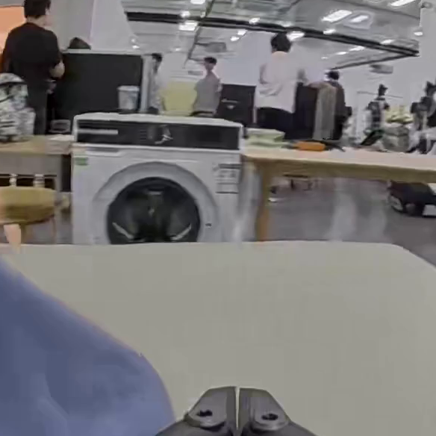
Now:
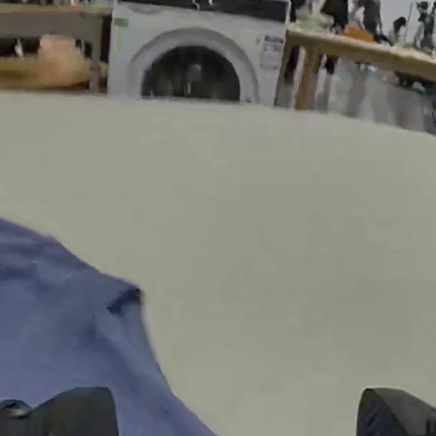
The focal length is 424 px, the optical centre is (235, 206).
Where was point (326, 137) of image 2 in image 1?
[289, 270]
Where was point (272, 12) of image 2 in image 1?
[225, 138]
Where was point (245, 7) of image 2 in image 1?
[199, 135]
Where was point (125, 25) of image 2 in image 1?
[85, 163]
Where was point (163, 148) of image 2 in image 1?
[132, 304]
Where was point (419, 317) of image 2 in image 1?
out of view
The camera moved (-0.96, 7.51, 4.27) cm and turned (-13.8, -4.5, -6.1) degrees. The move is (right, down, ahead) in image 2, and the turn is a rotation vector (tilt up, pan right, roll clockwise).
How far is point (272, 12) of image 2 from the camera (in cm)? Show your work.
In image 1: (225, 138)
Lens distortion: too large to triangulate
Estimated depth ~ 134.6 cm
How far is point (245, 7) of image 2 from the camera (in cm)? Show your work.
In image 1: (199, 135)
Lens distortion: too large to triangulate
Estimated depth ~ 132.8 cm
